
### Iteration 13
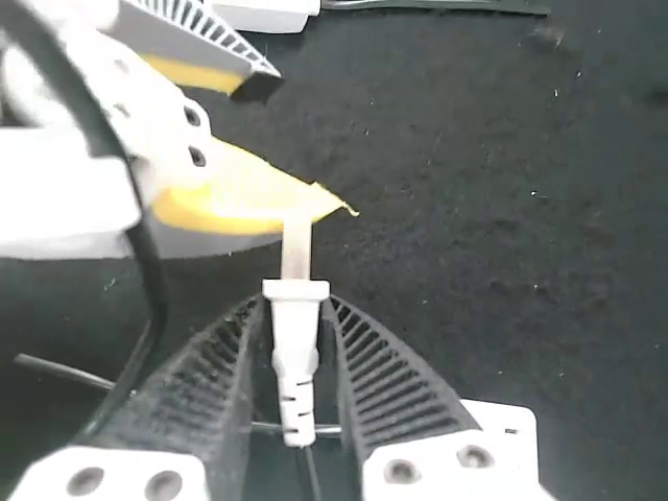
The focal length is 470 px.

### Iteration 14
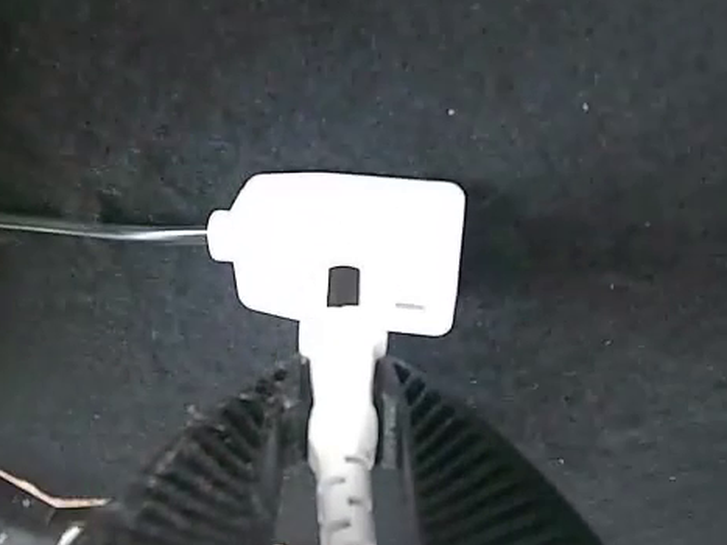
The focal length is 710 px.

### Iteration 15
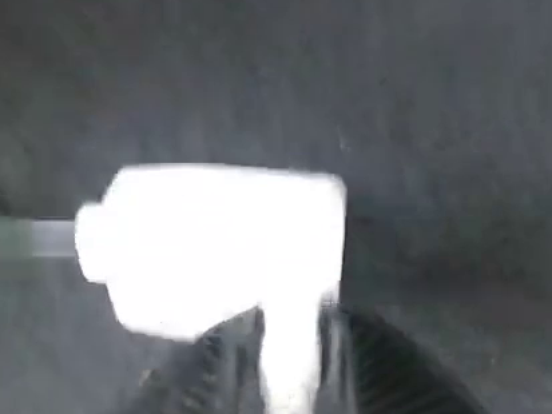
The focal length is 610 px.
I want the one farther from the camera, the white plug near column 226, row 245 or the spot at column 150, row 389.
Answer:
white plug near column 226, row 245
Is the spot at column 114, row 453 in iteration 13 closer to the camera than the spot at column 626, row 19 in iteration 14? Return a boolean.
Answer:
true
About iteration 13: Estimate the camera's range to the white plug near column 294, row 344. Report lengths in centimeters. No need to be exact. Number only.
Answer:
12
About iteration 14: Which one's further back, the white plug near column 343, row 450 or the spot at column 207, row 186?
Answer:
spot at column 207, row 186
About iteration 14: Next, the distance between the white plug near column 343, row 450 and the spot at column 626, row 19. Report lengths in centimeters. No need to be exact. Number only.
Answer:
9
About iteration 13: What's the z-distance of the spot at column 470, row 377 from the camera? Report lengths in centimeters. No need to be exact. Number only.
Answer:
19
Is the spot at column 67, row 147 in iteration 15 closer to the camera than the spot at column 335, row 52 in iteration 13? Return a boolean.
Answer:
true
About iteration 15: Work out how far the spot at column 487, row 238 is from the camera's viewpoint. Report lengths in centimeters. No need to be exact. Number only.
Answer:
12
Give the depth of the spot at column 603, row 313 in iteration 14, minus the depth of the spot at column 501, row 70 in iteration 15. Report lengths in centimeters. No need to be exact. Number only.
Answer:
6
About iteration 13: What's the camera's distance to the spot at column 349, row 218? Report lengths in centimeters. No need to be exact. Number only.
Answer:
21
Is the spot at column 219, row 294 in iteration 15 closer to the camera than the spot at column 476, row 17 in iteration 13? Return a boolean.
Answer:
true
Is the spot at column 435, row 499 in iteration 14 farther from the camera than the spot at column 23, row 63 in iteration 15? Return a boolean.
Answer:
false
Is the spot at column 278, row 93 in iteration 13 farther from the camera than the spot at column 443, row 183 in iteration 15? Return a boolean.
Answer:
true
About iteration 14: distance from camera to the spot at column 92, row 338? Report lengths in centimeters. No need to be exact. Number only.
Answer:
20
